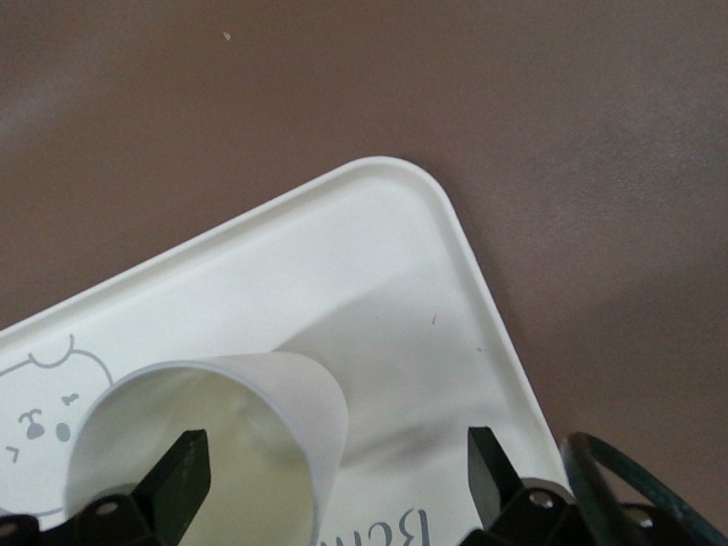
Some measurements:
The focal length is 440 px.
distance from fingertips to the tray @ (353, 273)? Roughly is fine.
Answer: 7 cm away.
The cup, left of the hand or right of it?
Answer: Left, as far as I can tell.
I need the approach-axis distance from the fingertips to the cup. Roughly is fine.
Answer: Around 4 cm to go.
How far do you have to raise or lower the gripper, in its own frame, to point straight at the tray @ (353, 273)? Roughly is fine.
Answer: Move the gripper 6 cm up.
